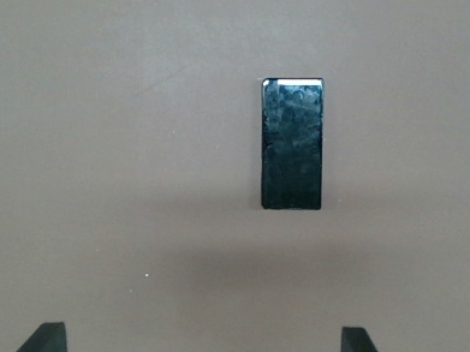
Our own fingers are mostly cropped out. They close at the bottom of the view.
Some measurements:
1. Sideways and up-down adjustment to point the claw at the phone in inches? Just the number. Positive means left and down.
[-3.1, -1.7]
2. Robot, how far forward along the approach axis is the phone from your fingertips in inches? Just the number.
15.6
